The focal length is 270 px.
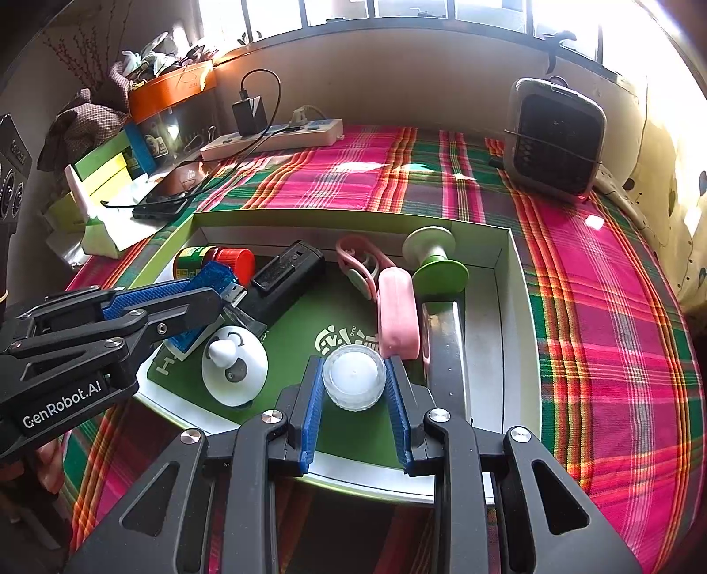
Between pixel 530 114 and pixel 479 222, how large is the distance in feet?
0.478

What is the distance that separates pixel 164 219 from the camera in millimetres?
259

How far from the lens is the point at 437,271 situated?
13.4 centimetres

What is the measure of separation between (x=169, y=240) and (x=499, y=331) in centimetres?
23.7

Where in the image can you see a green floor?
(293, 378)

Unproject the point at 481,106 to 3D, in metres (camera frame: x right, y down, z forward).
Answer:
(0.221, -0.324, 0.341)

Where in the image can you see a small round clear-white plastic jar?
[355,382]

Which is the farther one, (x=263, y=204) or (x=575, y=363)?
(x=263, y=204)

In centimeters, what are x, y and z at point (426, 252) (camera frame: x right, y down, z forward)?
(4.2, -2.5, 14.8)

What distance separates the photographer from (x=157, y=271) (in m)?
0.166

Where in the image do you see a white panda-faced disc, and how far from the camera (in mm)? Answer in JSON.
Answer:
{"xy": [234, 367], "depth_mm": 117}

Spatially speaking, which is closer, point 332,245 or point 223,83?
point 332,245

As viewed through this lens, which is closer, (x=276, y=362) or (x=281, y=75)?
(x=276, y=362)

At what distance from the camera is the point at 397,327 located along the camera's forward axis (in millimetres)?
121

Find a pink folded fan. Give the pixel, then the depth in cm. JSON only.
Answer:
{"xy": [398, 313], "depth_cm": 12.5}

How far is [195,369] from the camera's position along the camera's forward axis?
13.9 cm

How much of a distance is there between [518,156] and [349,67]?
0.354 meters

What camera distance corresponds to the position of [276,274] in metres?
0.153

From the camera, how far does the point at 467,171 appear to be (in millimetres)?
273

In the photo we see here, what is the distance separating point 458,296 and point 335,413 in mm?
99

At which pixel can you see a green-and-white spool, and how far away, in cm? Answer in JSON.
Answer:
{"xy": [435, 260], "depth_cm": 13.9}

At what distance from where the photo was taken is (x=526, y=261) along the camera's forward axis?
17.4 cm
